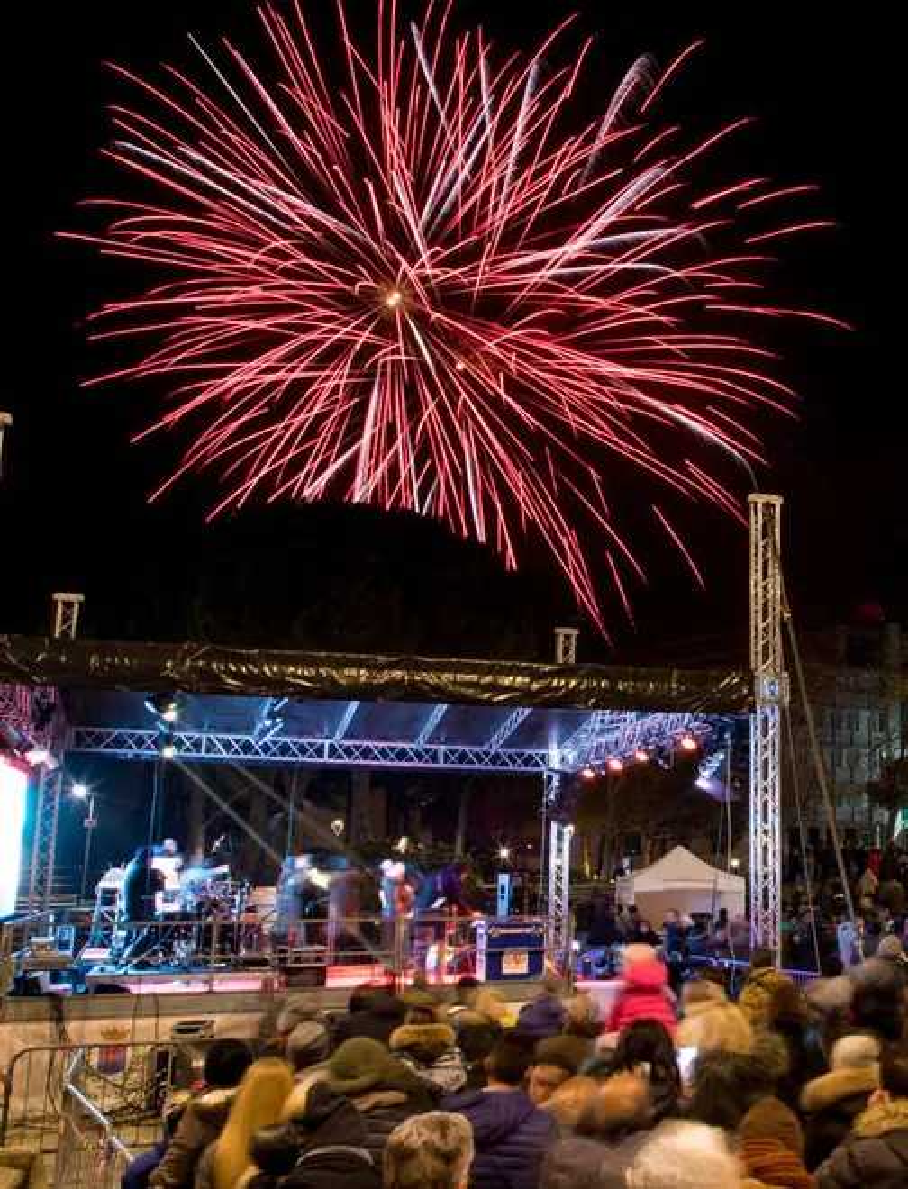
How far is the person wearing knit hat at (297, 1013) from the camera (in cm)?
605.5
